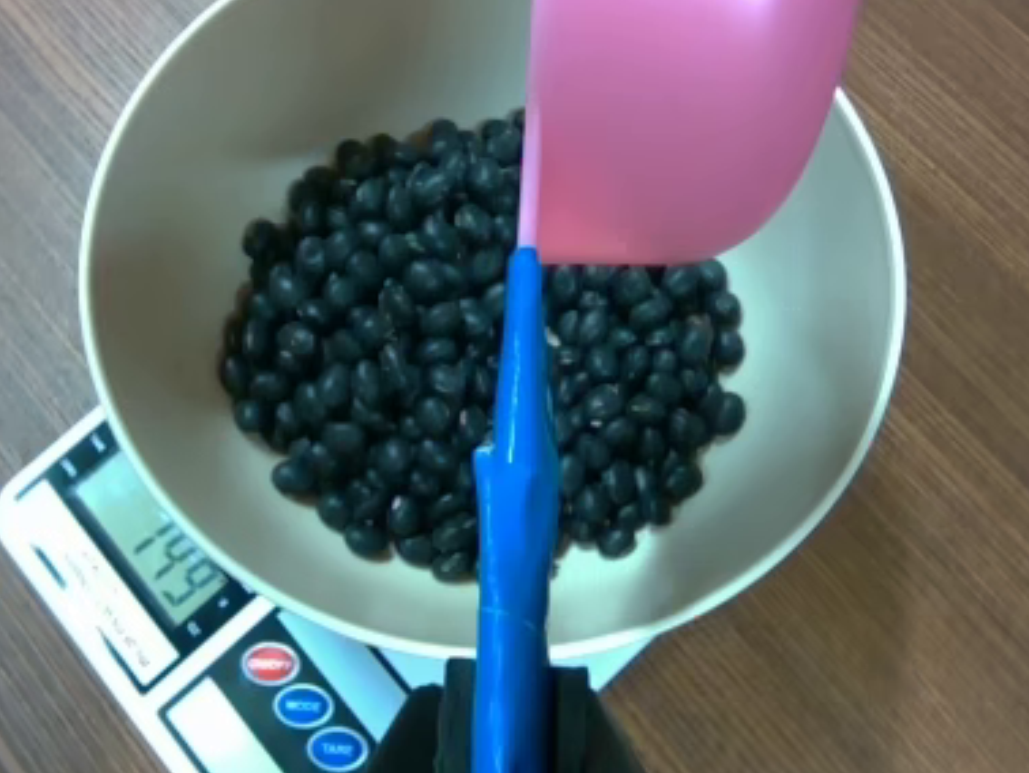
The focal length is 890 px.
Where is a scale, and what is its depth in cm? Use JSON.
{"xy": [262, 698], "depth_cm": 23.2}
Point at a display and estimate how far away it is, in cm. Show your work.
Location: (178, 572)
Opposite edges: (93, 475), (201, 604)
Size in the image = √((201 − 93)² + (604 − 475)²) = 168 px
Actual size ≈ 4.9 cm
Distance from the camera = focal length × actual size ÷ size in the image = 890 × 4.9 ÷ 168 = 26.0 cm
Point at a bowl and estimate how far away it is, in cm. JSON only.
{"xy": [366, 42], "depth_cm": 22.2}
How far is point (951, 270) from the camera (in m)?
0.295
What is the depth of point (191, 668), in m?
0.235
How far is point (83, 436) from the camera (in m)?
0.252
